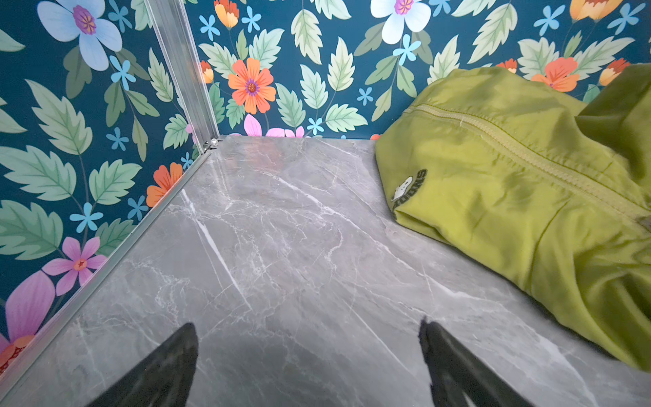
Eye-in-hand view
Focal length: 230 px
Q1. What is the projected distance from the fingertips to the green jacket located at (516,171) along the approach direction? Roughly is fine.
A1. approx. 14 cm

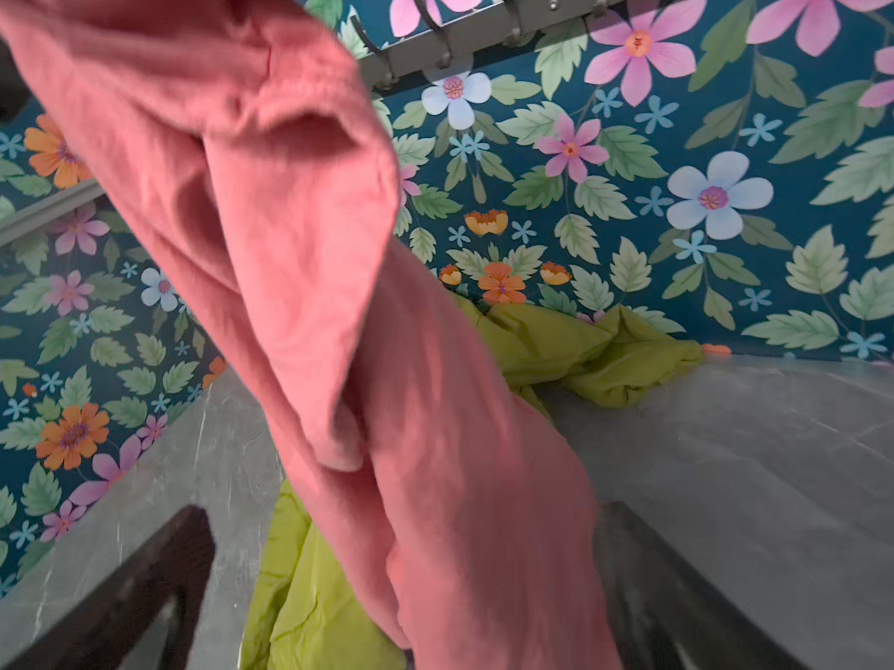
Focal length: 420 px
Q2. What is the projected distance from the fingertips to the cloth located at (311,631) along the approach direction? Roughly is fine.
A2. approx. 10 cm

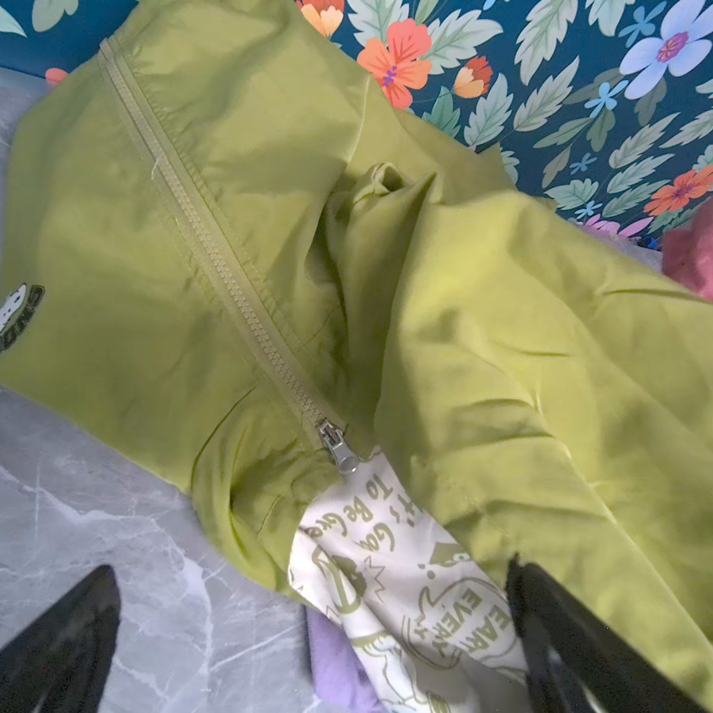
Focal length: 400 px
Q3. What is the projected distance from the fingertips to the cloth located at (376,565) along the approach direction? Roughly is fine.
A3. approx. 7 cm

